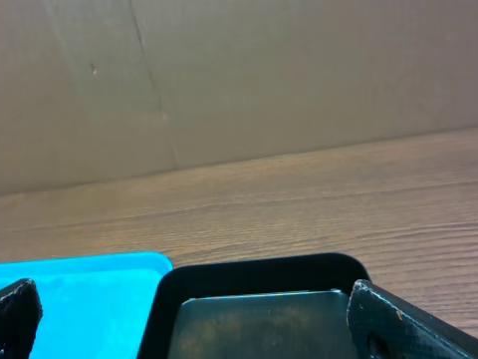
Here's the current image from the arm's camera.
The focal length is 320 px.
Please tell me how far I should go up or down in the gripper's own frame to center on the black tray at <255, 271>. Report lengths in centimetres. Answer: Shift 14.2 cm down.
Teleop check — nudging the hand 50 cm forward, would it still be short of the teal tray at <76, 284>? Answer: No.
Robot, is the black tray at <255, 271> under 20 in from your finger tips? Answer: Yes.
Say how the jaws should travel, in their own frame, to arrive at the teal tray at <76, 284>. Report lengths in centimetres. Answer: You'd move 14.7 cm to the left, 21.8 cm down and 23.9 cm forward.
